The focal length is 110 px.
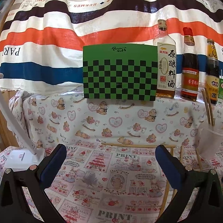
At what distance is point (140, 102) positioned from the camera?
25.8 cm

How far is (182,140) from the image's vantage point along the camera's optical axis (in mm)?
275

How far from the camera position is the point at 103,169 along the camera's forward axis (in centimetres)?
21.0

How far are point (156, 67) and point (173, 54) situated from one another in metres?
0.10

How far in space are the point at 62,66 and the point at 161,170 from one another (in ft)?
1.28

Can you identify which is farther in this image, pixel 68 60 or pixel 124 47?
pixel 68 60

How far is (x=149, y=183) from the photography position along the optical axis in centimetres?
16.6

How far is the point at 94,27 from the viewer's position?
244mm

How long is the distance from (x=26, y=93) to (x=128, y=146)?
1.343 ft

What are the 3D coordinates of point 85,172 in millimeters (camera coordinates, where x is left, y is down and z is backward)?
(56, 133, -198)

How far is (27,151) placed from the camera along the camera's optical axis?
0.21 meters

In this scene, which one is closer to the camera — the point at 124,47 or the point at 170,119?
the point at 124,47

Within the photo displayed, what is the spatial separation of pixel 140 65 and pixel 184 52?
0.647ft

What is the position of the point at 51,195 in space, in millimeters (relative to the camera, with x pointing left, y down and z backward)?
(111, 154, -123)

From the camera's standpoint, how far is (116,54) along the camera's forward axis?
8.18 inches

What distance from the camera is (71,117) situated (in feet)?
0.97

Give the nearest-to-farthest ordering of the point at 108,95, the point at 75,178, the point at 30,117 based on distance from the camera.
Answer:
the point at 75,178 → the point at 108,95 → the point at 30,117
